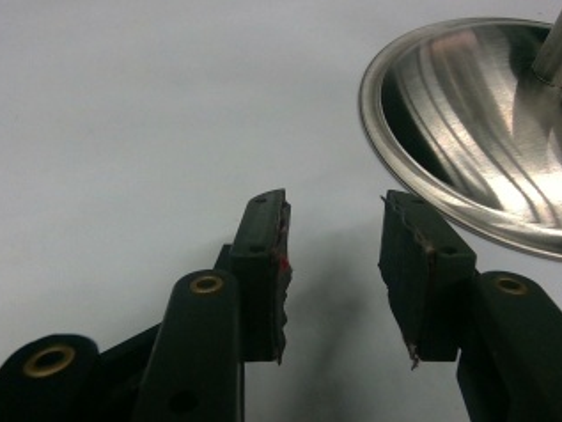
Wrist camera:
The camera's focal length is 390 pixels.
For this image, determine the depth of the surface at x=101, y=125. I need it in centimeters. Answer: 17.0
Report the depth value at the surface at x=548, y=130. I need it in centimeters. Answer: 14.3
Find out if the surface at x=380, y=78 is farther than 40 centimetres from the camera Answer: no
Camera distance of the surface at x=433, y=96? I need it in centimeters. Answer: 16.3
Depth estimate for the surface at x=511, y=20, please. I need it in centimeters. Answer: 19.2
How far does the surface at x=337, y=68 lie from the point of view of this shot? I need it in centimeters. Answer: 18.5
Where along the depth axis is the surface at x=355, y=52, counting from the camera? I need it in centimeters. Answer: 19.3
